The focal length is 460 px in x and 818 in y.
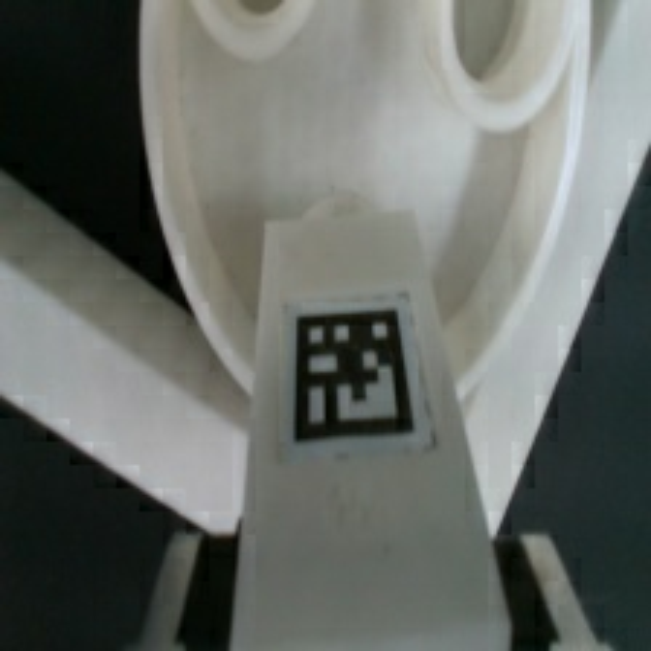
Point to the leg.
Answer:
(356, 321)

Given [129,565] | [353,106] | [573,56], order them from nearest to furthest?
[573,56] < [353,106] < [129,565]

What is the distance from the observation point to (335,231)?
10.1cm

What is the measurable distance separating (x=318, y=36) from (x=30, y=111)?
3.35 inches

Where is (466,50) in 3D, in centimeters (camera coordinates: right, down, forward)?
(3.9, -4.3, 13.0)

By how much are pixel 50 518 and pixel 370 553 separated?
13.9 centimetres

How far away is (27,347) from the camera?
0.119m

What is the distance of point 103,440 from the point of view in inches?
4.93

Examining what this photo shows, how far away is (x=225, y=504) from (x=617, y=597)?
0.524 ft

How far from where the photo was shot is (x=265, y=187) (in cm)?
13.7

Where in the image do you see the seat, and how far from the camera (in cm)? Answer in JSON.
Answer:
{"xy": [350, 161], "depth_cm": 13.8}

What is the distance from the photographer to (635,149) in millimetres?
121

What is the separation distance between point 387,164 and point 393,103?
1.0 cm

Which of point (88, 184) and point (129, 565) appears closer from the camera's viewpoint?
point (88, 184)

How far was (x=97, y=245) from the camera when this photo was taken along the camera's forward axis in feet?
0.469

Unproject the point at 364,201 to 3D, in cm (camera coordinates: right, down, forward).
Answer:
(1.1, -2.0, 13.9)

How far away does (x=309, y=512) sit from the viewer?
0.228 feet

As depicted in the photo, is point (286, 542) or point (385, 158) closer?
point (286, 542)

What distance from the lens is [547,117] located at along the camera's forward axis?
0.122m
